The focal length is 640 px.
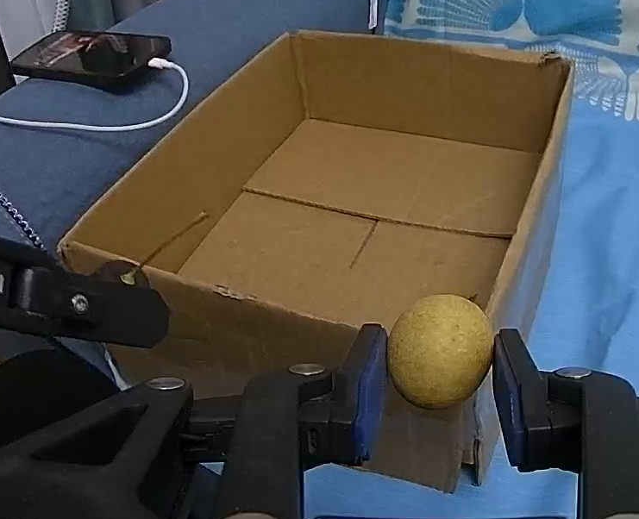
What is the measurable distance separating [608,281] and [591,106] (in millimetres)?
274

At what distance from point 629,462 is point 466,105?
0.54 meters

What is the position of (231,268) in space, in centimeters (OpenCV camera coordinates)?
(-7.0, 0.8, 51.4)

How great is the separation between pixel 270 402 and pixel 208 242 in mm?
456

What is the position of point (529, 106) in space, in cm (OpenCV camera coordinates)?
(18.5, -13.5, 54.0)

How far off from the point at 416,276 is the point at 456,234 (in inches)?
2.15

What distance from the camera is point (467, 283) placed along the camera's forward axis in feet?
1.52

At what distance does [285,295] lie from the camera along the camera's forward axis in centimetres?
48.7

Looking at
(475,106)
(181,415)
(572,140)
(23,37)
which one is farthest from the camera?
(23,37)

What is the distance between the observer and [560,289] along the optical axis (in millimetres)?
473

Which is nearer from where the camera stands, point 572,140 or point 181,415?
point 181,415

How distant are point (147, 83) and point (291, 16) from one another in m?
0.21

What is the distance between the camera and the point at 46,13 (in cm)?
113.3

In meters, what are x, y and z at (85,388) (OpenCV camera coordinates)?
(-0.163, 0.090, 0.419)

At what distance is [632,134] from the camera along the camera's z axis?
603mm

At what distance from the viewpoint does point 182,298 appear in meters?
0.36

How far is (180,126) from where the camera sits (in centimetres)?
49.2

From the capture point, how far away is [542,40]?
2.453ft

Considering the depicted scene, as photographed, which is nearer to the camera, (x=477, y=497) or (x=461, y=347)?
(x=461, y=347)

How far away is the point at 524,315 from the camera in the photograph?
0.40 meters

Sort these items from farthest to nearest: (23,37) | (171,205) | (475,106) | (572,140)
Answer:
(23,37), (572,140), (475,106), (171,205)

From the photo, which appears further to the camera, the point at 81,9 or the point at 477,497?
the point at 81,9

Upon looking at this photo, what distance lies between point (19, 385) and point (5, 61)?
977 mm
